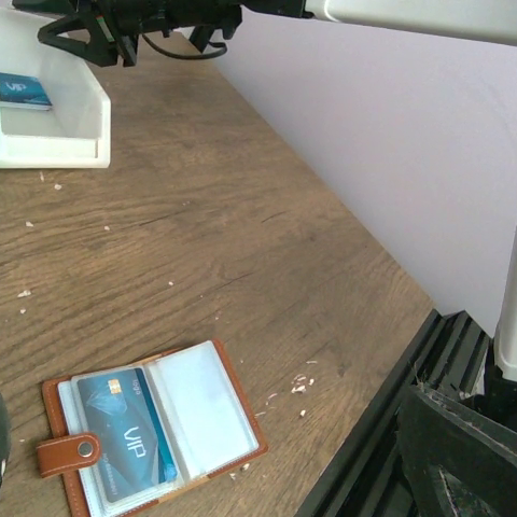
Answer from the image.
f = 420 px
Input: In the image from the wrist camera, what shift lines the gripper up on the bright blue credit card at pixel column 136, row 462 in inches? Roughly is fine. Leave out the unit. Use signs: + is right and up.
Output: -2, -7
Input: Estimate the sideways and vertical offset of the card holder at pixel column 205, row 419 from the gripper's line of sight. Measure in inches. Roughly is fine. Leave out the unit. Use signs: + is right and up.
Output: +0, -7
Input: Report the distance the bright blue credit card at pixel column 136, row 462 lies ahead of the fingertips along the gripper's heading. Measure in inches. Roughly is fine. Leave out the unit.
Output: 5
